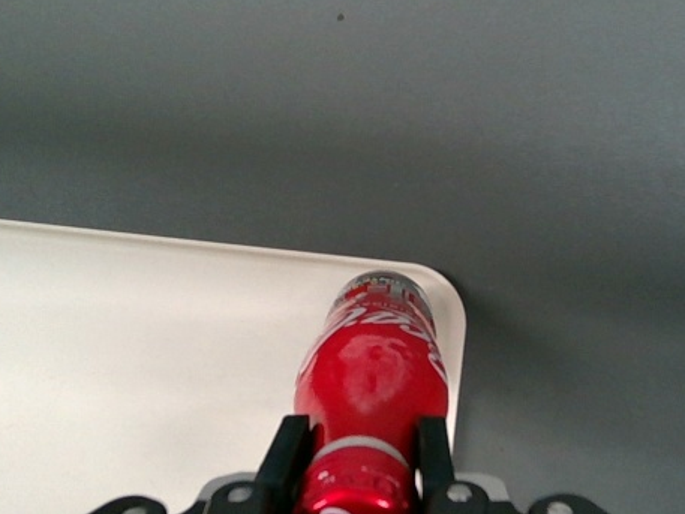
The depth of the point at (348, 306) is 8 inches.
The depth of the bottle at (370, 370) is 6 inches.
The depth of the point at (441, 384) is 7 inches.
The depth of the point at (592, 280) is 13 inches.
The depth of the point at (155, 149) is 14 inches.
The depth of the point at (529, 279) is 13 inches.
